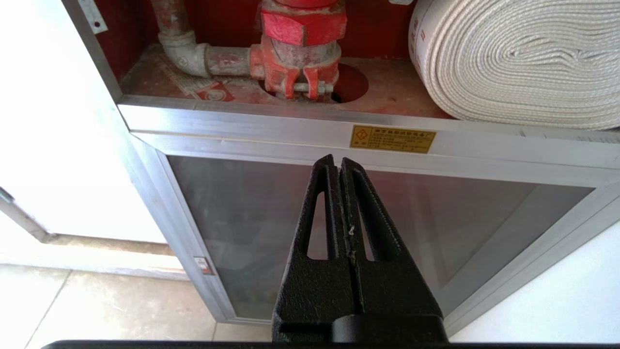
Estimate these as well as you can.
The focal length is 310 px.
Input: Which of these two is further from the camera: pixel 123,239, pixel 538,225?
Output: pixel 123,239
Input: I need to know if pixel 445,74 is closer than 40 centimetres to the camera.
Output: yes
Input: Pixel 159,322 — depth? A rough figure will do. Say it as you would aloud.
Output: one hundred ten centimetres
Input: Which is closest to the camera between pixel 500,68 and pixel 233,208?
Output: pixel 500,68
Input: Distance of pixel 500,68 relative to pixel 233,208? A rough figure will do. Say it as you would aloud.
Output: forty centimetres
